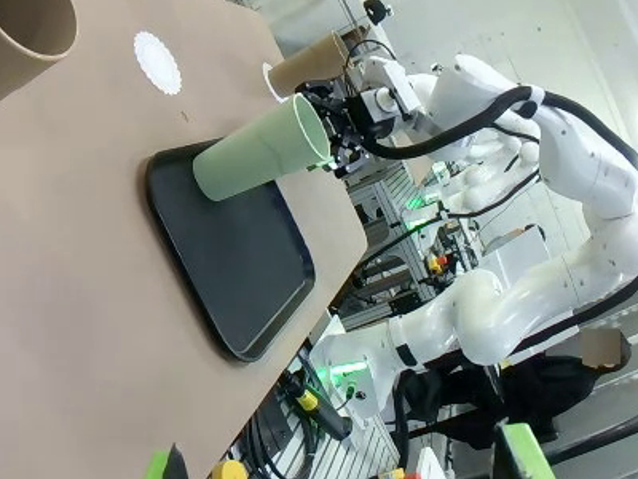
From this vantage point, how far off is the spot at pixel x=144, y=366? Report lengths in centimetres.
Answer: roughly 49.9 cm
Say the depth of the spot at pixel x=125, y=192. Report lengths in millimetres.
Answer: roughly 569 mm
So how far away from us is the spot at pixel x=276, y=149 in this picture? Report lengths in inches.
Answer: roughly 25.6 in
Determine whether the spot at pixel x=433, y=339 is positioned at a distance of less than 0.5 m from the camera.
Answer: no
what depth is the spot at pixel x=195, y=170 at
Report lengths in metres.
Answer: roughly 0.703 m
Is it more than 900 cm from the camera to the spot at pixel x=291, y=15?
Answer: no
